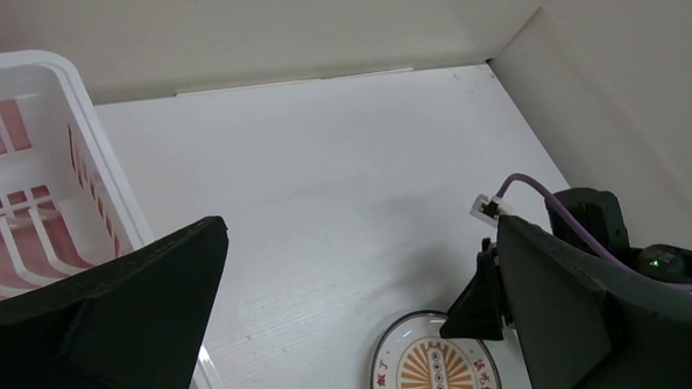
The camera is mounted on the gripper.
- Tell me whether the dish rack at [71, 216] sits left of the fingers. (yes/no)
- yes
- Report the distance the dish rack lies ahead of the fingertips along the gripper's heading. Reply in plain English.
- 15.7 centimetres forward.
